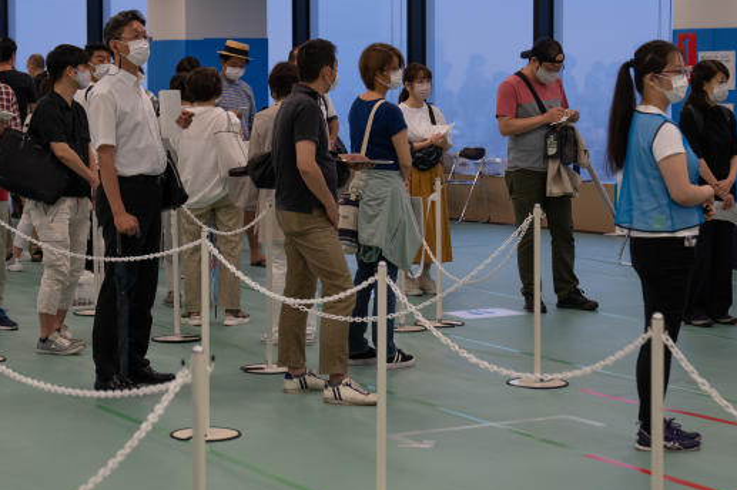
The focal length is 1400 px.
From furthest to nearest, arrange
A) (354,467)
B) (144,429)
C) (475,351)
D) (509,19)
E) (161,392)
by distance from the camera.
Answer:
(509,19) > (475,351) > (161,392) > (354,467) > (144,429)

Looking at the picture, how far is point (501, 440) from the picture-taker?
20.5 ft

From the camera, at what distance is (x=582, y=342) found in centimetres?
863

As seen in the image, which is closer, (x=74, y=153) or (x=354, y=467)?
(x=354, y=467)

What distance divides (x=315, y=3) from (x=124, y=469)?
16.0m

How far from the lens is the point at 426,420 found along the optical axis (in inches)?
260

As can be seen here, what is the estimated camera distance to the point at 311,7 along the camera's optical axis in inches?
827

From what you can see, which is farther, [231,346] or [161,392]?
[231,346]

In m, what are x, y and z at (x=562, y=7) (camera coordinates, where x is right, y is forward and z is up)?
(2.44, 17.53, 2.99)

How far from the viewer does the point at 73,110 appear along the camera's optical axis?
7820 mm

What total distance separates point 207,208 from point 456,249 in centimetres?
510

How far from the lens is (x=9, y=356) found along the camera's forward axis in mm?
8010

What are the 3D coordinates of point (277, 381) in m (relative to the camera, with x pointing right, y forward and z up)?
(-0.48, 7.43, -0.72)

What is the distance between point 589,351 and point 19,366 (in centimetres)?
330

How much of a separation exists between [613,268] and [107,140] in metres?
6.43

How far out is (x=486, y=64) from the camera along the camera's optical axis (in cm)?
1857

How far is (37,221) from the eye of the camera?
8.02 m

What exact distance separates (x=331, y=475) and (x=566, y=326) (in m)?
3.81

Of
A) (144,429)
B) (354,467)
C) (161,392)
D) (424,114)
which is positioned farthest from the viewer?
(424,114)

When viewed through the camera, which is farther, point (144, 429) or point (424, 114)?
point (424, 114)

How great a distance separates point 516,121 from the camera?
31.3 ft

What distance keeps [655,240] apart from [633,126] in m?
0.48

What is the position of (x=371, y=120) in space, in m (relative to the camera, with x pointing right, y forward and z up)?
(0.02, 7.50, 0.67)
